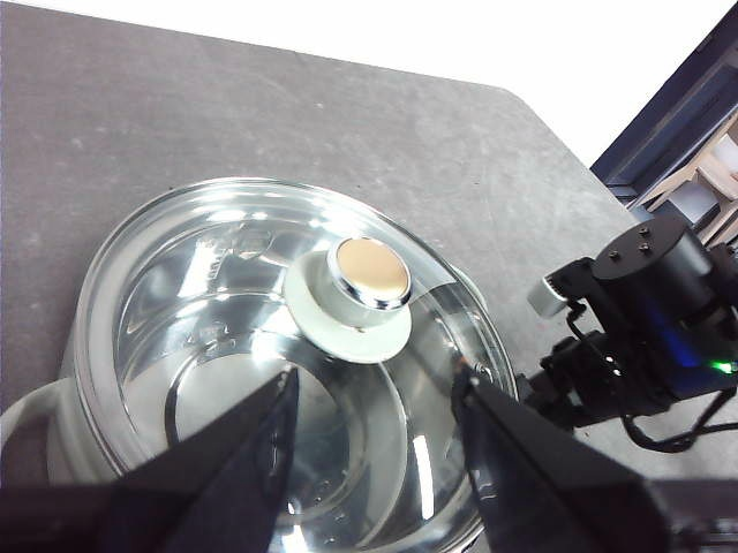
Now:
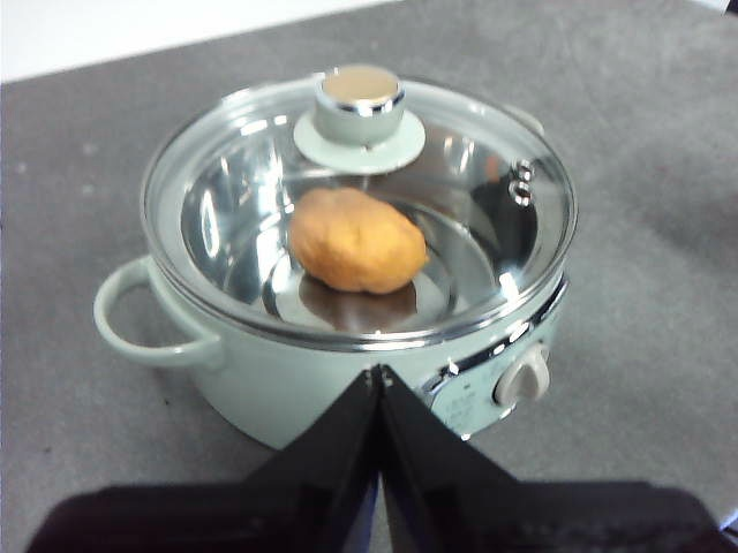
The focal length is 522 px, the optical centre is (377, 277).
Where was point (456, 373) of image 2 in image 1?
out of view
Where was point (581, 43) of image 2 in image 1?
[497, 175]
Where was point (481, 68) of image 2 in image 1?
[412, 170]
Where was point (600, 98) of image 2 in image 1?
[503, 238]
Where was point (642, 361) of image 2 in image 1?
hidden
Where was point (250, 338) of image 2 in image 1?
hidden
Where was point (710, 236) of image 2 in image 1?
hidden
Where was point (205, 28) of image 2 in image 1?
[147, 15]
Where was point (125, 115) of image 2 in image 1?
[24, 88]
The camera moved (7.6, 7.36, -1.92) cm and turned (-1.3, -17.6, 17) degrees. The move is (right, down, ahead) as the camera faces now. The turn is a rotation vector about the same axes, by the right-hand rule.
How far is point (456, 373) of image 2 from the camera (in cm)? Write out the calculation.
Same point in image 1: out of view, so can't triangulate
Estimated depth ≈ 24.4 cm
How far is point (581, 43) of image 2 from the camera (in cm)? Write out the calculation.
Same point in image 1: (497, 175)
Lens distortion: small
Without the rotation = (497, 175) rotated by (1.3, 17.6, -17) degrees = (640, 90)
Disparity in x = 640 − 581 = 59 px
Pixels from centre = 640 − 377 = 263 px
Depth = (focal length × move right − pixels from centre × move ahead) ÷ disparity = (522 × 7.6 − 263 × (-1.92)) ÷ 59 = (3967.2 − (-504.96)) ÷ 59 = 4472.16 ÷ 59 = 75.8 cm
